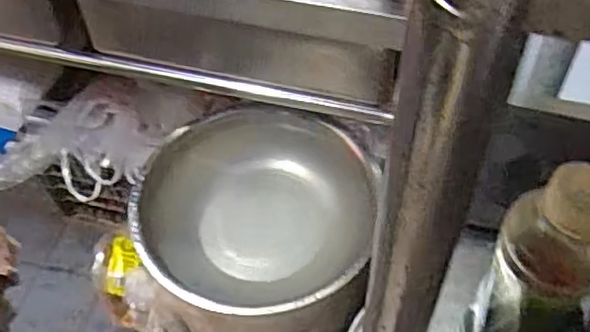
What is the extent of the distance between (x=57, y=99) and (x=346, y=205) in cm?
72.3

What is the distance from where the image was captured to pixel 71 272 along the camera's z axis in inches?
56.93

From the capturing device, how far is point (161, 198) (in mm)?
1030

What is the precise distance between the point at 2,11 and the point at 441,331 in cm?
98.0

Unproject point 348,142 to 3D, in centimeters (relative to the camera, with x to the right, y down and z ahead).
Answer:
(9.5, -4.2, 107.2)

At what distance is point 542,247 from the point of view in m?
0.360

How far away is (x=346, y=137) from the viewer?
1.060 meters

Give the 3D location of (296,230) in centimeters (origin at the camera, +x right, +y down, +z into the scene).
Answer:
(0.4, 10.5, 102.1)

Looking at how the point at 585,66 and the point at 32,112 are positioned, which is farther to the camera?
the point at 32,112

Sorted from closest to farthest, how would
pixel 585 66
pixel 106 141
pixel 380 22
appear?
pixel 380 22, pixel 585 66, pixel 106 141

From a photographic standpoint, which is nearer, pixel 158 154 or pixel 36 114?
pixel 158 154

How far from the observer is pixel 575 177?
33.0 cm

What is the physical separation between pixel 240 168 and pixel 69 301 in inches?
23.53

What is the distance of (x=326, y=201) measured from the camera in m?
1.046

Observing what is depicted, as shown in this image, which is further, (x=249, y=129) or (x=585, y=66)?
(x=249, y=129)

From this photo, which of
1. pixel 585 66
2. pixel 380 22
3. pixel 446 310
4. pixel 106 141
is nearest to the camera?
pixel 446 310

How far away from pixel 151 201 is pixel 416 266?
0.816 m

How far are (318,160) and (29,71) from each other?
69.8 cm

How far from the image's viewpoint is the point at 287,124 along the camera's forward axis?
42.96 inches

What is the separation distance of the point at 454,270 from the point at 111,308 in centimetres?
97.1

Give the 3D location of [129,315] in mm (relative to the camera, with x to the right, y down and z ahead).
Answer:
(-336, 305, 1319)

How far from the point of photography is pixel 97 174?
123.1 cm

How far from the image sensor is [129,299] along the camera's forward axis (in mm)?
1264
